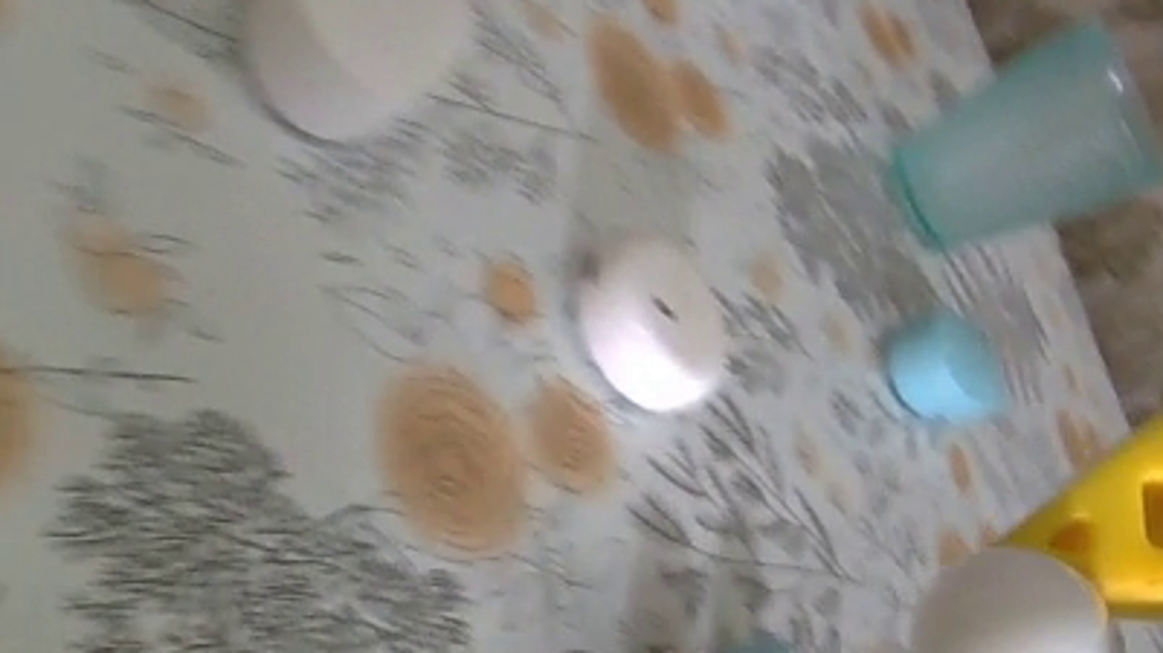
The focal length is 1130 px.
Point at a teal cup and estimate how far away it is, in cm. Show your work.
Location: (1051, 143)
Edge pixels: (903, 202), (1138, 95)
Size in pixels = √((1138 − 903)² + (202 − 95)²) = 258 px
Physical size ≈ 11.2 cm
Distance from the camera = focal length × physical size / size in pixels = 1130 × 11.2 / 258 = 49.1 cm
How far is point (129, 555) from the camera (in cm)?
17.9
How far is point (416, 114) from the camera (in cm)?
27.2
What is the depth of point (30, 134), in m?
0.191
